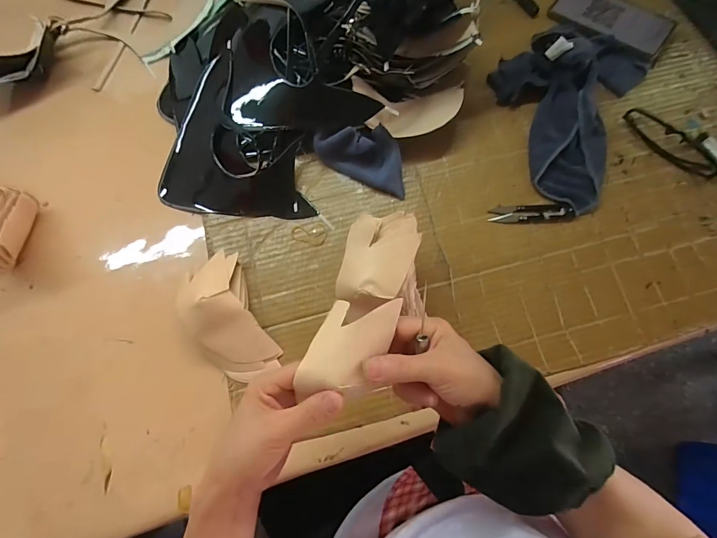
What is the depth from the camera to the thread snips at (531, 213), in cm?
47.6
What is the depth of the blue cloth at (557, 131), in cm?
48.8
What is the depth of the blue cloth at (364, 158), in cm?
48.0
